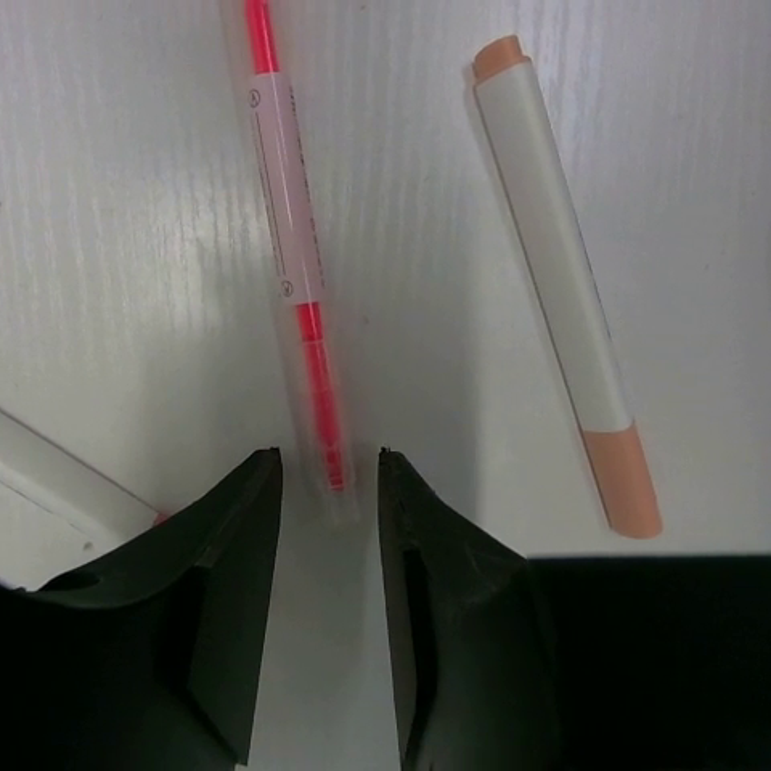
> How far does the pen at (509, 95) extend at its longest? Answer in centimetres. Leave out the unit.
12.3
> From this vantage point, how far off is the pen at (509, 95)? Answer in centimetres. Leave out the unit.
13.8
> will need to grip the pen at (509, 95), how wide is it
Answer in centimetres. Leave out the unit.
1.3
